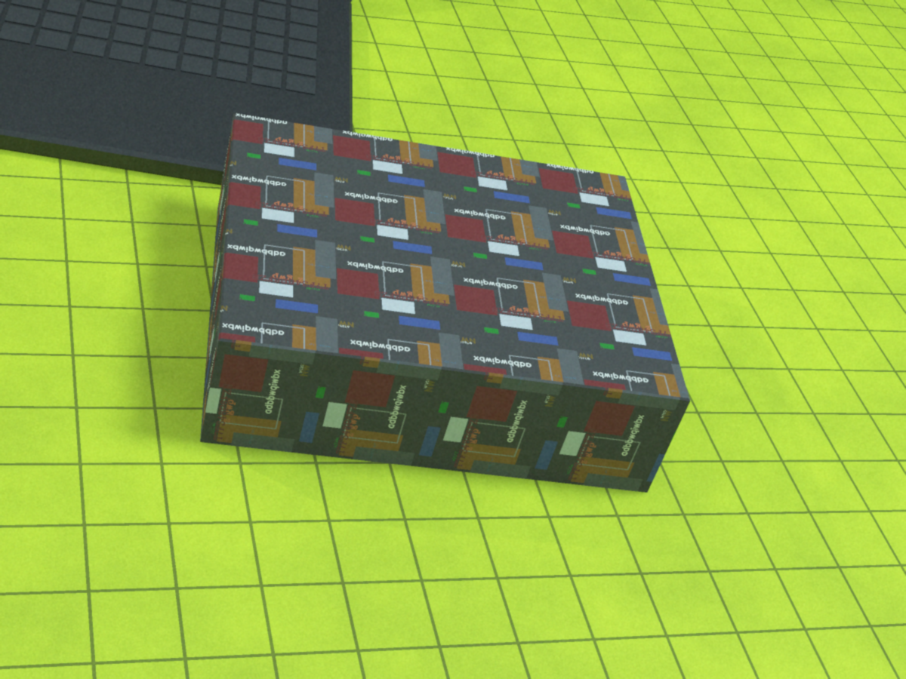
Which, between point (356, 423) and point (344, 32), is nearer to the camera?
point (356, 423)

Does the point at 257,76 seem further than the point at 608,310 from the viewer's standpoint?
Yes

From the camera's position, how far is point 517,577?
585mm

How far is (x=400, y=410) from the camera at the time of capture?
596mm

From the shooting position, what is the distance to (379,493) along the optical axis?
0.602 meters

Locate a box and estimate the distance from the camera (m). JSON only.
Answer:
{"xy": [435, 311], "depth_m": 0.608}

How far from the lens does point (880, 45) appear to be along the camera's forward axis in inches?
41.69

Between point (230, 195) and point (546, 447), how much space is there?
17.5 cm

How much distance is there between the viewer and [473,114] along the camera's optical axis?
84.9 cm

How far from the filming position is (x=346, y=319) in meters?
0.590

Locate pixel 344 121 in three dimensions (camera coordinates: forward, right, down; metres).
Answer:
(0.787, -0.058, -0.117)

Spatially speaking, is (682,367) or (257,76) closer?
(682,367)

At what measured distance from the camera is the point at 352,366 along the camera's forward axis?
578 millimetres

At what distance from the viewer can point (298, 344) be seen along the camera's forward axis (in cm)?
57.2

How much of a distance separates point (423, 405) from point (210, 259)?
15.5 centimetres

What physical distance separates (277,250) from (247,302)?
39mm

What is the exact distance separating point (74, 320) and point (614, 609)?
0.262 meters

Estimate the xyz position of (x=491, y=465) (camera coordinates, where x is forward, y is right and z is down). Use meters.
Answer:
(0.621, 0.016, 0.054)
